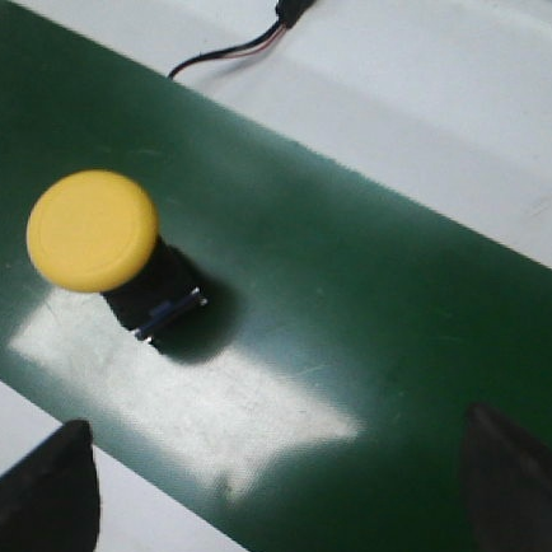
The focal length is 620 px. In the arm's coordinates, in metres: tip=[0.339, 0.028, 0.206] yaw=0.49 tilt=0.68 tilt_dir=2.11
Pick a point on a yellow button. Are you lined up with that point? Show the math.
Yellow button: at (93, 223)
Spot straight below the gripper: (300, 479)
Gap right in the picture ≈ -0.053 m
Gap up in the picture ≈ 0.067 m
Picture right, in the arm's axes = (cos(yaw), sin(yaw)) = (cos(0.49), sin(0.49)) = (0.882, 0.471)
Picture up, in the arm's axes = (-sin(yaw), cos(yaw)) = (-0.471, 0.882)
Move = gap right × picture right + gap up × picture up = -0.053 × (0.882, 0.471) + 0.067 × (-0.471, 0.882) = (-0.078, 0.034) m
New position = tip + move = (0.339, 0.028) + (-0.078, 0.034) = (0.261, 0.062) m
Length of the move = √((-0.078)² + 0.034²) = 0.085 m
Lined up (within 0.02 m)? 0.085 ≥ 0.02, so no
